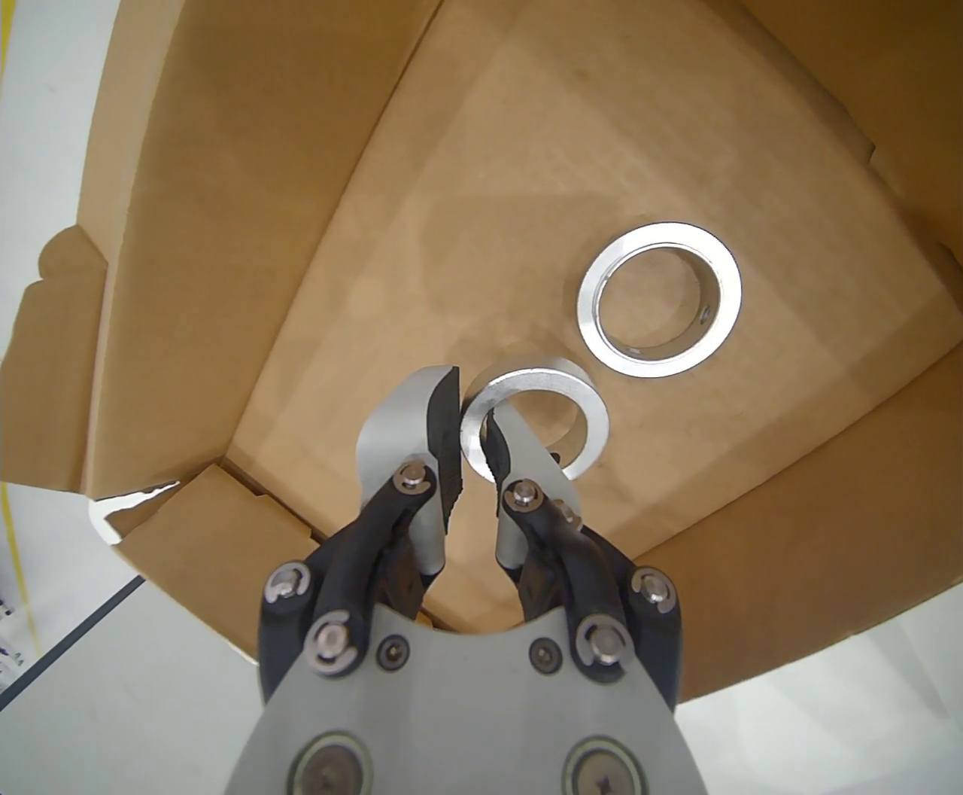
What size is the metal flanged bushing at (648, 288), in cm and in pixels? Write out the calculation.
True size ~ 4.9 cm
Edges: (606, 247), (712, 352)
Apparent size = sqrt((712 - 606)**2 + (352 - 247)**2) = 149 px
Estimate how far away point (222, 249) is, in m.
0.12
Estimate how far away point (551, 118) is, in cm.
11.2
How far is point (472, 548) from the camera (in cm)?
19.3
